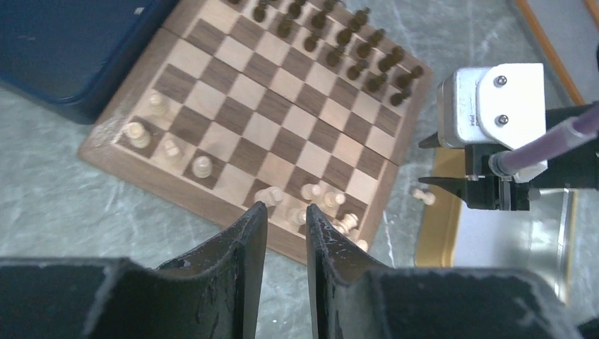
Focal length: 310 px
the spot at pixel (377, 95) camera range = 35.7 cm
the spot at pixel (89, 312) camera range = 3.1 cm
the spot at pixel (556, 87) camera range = 50.2 cm
